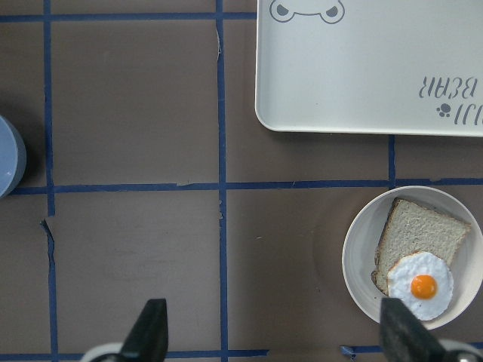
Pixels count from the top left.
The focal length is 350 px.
<question>What advance is still needed to bring the fingertips level with the bread located at x=415, y=229?</question>
<answer>The bread located at x=415, y=229 is 31.3 cm ahead.</answer>
<question>How far away does the plate located at x=366, y=228 sit from the point where this was shot?</question>
<answer>The camera is 49.0 cm from the plate located at x=366, y=228.</answer>
